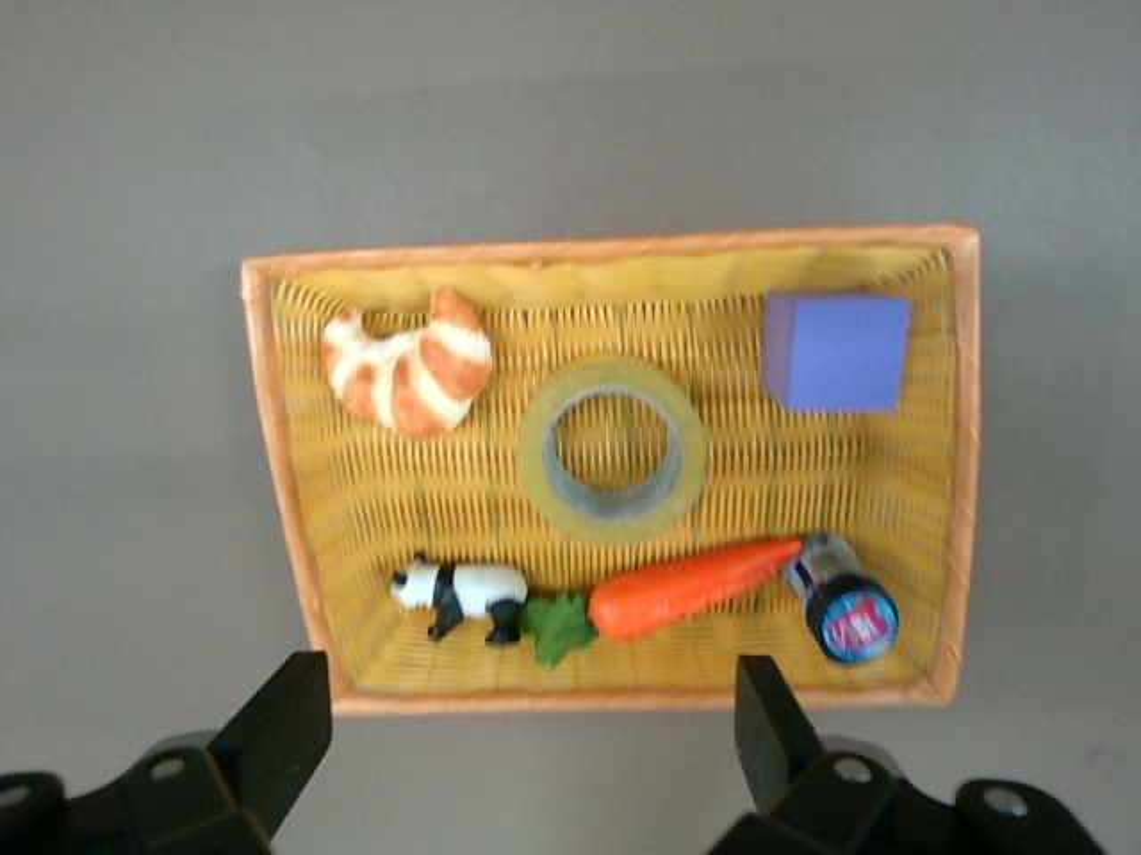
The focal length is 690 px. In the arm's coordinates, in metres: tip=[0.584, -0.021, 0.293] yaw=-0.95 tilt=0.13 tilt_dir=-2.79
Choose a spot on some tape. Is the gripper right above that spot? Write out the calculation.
Tape: pixel (610, 447)
Where the gripper would land: (575, 436)
Gap right in the picture ≈ 0.022 m
Gap up in the picture ≈ -0.008 m
Picture right, in the arm's axes = (cos(yaw), sin(yaw)) = (cos(-0.95), sin(-0.95)) = (0.582, -0.813)
Picture up, in the arm's axes = (-sin(yaw), cos(yaw)) = (0.813, 0.582)
Move = gap right · picture right + gap up · picture up = 0.022 · (0.582, -0.813) + (-0.008) · (0.813, 0.582) = (0.006, -0.023) m
Target = tip + move = (0.584, -0.021) + (0.006, -0.023) = (0.590, -0.044) m
Length of the move = √(0.006² + (-0.023)²) = 0.024 m
Lined up (within 0.02 m)? 0.024 ≥ 0.02, so no
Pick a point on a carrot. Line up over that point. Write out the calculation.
Carrot: pixel (696, 590)
Where the gripper would land: (575, 436)
Gap right in the picture ≈ 0.076 m
Gap up in the picture ≈ -0.097 m
Picture right, in the arm's axes = (cos(yaw), sin(yaw)) = (cos(-0.95), sin(-0.95)) = (0.582, -0.813)
Picture up, in the arm's axes = (-sin(yaw), cos(yaw)) = (0.813, 0.582)
Move = gap right · picture right + gap up · picture up = 0.076 · (0.582, -0.813) + (-0.097) · (0.813, 0.582) = (-0.035, -0.118) m
Target = tip + move = (0.584, -0.021) + (-0.035, -0.118) = (0.549, -0.139) m
Length of the move = √((-0.035)² + (-0.118)²) = 0.123 m
Lined up before the move (within 0.02 m)? 0.123 ≥ 0.02, so no
